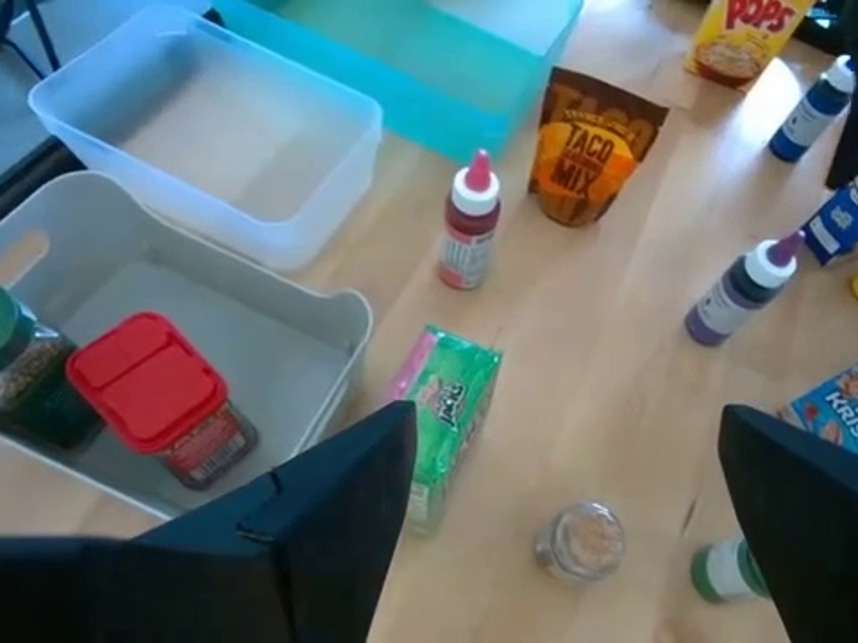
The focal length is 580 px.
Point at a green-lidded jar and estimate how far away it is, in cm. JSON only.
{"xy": [0, 358], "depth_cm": 24.1}
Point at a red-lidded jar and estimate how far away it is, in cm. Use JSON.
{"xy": [161, 393], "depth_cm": 26.7}
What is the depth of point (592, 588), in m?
0.343
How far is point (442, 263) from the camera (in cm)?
40.6
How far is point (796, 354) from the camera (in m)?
0.448
